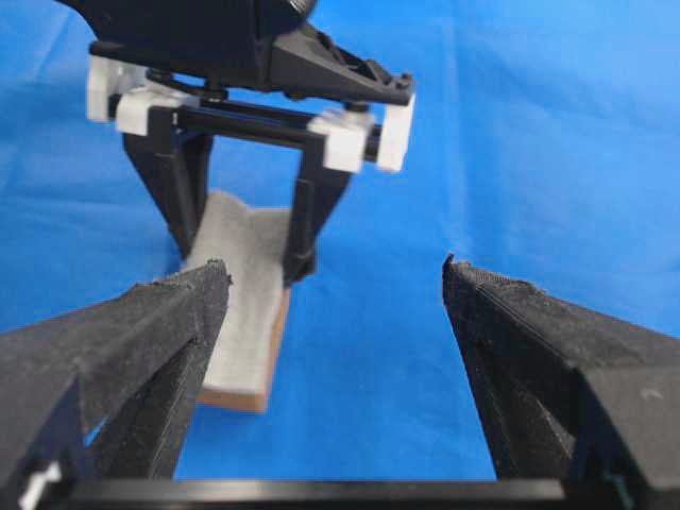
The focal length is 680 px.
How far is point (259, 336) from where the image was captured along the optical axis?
0.934 feet

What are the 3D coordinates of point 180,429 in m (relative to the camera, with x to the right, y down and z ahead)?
(-0.030, 0.036, 0.135)

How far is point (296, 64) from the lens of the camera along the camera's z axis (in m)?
0.239

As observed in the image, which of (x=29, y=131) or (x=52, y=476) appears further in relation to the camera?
(x=29, y=131)

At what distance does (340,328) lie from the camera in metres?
0.345

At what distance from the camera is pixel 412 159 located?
0.406m

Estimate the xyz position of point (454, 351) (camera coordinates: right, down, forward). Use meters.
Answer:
(0.063, 0.051, 0.341)

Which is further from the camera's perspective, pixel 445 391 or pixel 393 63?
pixel 393 63

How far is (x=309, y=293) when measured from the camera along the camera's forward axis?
0.355m

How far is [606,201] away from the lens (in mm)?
395

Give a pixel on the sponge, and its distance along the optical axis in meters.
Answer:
[245,320], 0.289 meters

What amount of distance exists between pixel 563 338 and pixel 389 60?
36.9cm

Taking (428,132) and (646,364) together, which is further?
(428,132)

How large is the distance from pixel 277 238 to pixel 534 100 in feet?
0.726

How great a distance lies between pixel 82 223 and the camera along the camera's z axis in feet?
1.225

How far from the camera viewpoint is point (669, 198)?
0.398 meters

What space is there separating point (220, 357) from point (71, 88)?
0.766ft

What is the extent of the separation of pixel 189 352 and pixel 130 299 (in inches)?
0.80
